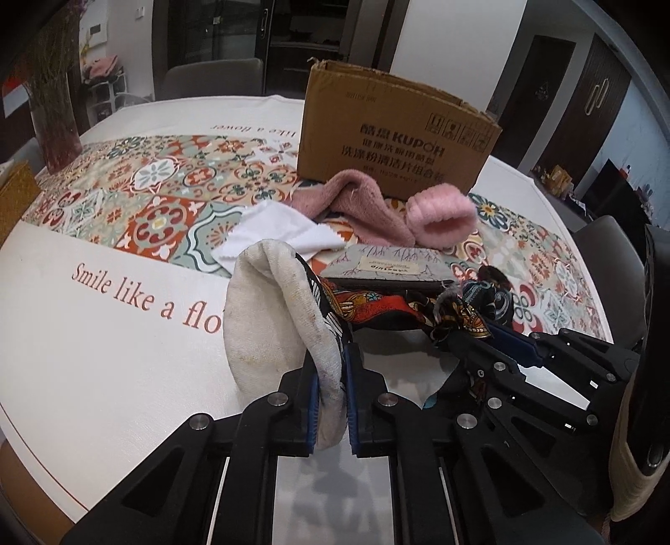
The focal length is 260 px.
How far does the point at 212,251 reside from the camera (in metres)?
0.230

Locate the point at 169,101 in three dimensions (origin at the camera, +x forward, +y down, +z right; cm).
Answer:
(52.5, -57.1, -50.4)

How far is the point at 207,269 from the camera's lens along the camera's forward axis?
0.726 feet

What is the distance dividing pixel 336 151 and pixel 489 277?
9.09 inches

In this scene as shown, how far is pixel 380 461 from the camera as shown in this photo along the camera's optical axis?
0.503 feet

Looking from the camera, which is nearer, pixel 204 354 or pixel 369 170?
pixel 204 354

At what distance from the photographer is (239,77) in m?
0.536

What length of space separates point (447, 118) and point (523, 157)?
285.3cm

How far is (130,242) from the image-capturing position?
0.223 meters

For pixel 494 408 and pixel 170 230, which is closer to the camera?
pixel 494 408

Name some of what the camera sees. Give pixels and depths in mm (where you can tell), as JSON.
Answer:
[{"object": "tiled runner", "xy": [159, 184], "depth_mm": 284}, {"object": "round white table", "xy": [83, 336]}]

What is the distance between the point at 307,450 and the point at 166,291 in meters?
0.202

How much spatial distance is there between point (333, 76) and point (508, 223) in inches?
14.48

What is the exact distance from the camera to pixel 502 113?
2.282 metres

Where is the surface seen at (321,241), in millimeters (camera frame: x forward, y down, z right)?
(242, -42, -10)

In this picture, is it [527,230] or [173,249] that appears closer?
[173,249]

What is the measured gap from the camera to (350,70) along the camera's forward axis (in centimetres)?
28.6

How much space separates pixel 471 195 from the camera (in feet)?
1.281
